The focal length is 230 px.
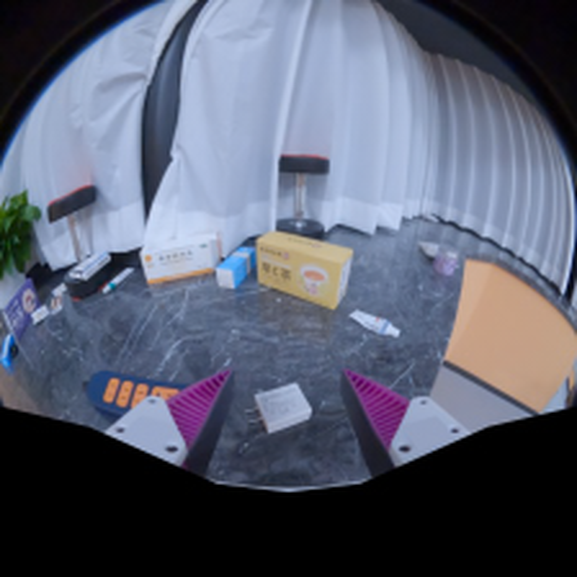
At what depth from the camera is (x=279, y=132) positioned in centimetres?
47.2

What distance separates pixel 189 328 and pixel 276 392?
19.7 cm

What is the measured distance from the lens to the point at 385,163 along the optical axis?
25.54 inches

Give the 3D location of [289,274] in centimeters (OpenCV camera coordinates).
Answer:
(0.2, -2.4, 41.8)

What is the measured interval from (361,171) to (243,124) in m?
0.47

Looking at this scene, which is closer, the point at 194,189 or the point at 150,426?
the point at 150,426

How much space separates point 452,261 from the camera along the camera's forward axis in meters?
0.53

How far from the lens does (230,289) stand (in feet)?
1.48

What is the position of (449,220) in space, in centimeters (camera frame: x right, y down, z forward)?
(117.5, -49.2, 127.9)

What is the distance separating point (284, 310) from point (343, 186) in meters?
0.57

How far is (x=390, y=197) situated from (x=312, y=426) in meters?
0.86

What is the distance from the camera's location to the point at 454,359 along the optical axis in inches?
50.02

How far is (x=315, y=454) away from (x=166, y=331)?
297 millimetres

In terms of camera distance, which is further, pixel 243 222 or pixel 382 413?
pixel 243 222

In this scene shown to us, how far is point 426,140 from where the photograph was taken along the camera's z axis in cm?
94.6

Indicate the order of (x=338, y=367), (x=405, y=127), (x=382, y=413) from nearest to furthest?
(x=382, y=413) < (x=338, y=367) < (x=405, y=127)

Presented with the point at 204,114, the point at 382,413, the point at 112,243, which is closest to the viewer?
the point at 382,413

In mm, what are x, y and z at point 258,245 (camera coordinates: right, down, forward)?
(-57, -79, 423)

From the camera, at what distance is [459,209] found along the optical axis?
3.925 feet

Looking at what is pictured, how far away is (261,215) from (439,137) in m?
1.47

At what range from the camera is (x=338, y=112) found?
51.6cm

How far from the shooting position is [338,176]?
0.69m
